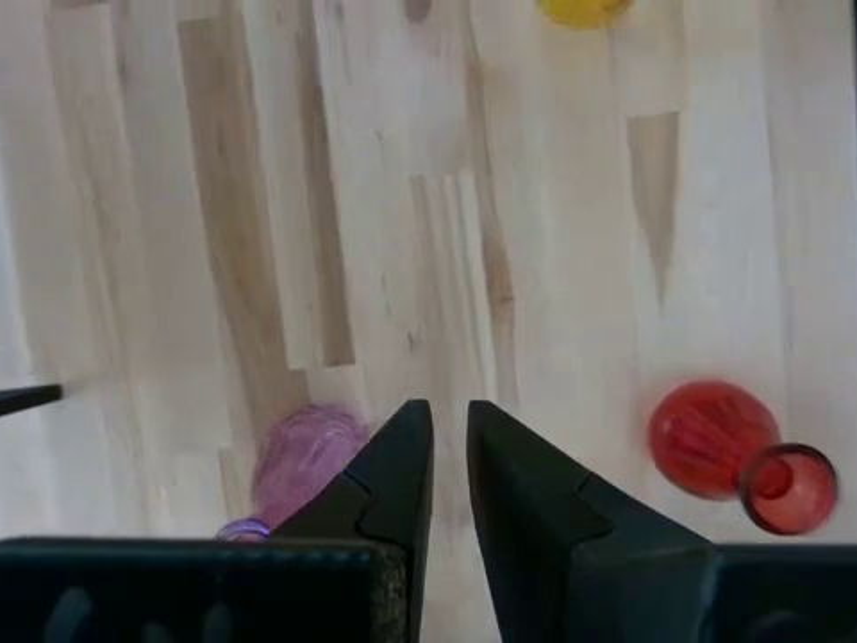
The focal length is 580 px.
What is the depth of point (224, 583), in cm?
3.5
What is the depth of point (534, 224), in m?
0.359
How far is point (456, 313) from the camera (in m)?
0.367
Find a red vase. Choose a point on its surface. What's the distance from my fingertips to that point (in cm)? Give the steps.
Where the fingertips would meet: at (455, 427), depth ≈ 11.0 cm
Red vase: at (722, 456), depth ≈ 31.9 cm
Forward = object depth − fingertip depth = 31.9 − 11.0 = 20.9 cm
Right of the fingertips ≈ 16.8 cm
Down from the fingertips ≈ 5.3 cm
Total distance = √(forward² + right² + down²) = √(20.9² + 16.8² + 5.3²) = 27.3 cm
